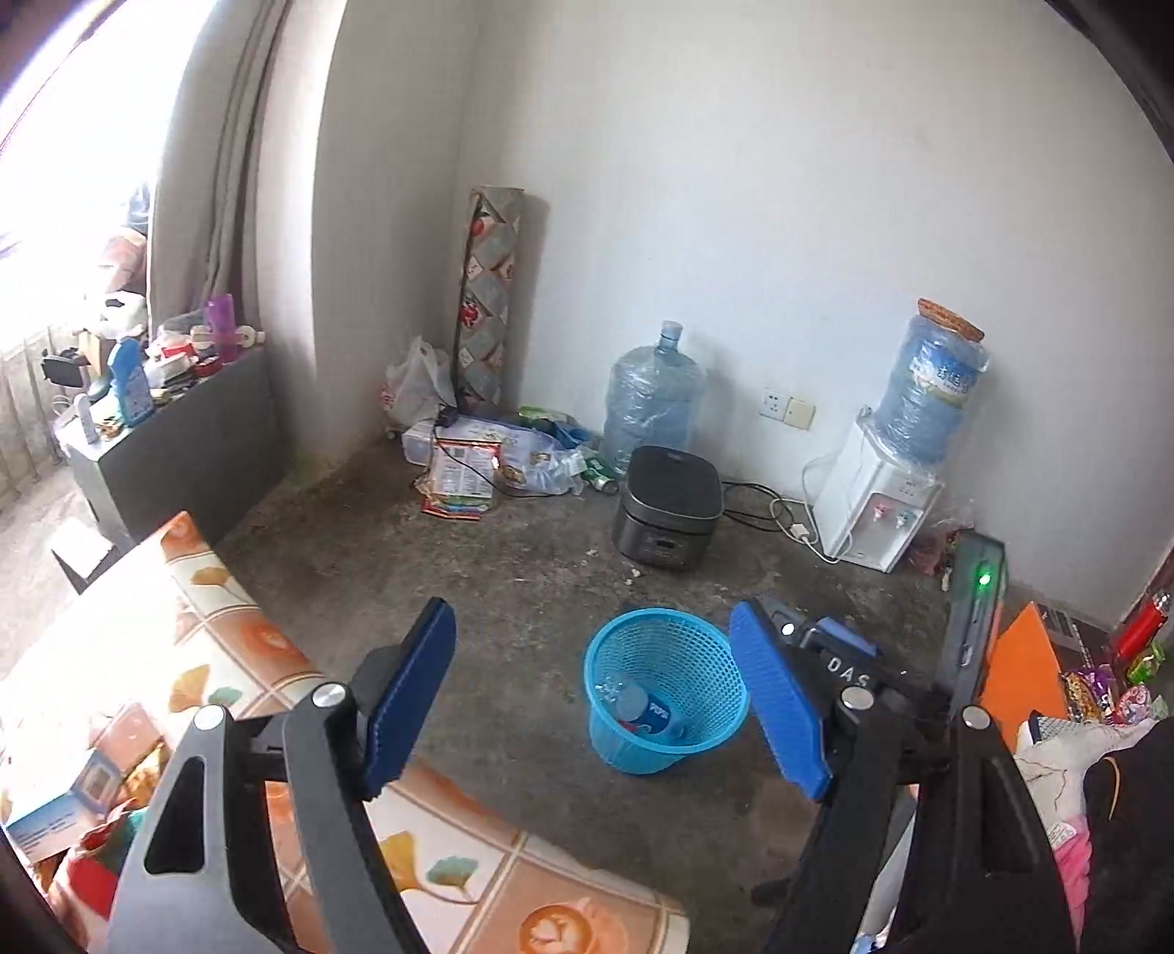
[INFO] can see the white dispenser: YES
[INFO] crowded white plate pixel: Not visible
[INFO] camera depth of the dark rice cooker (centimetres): 97.3
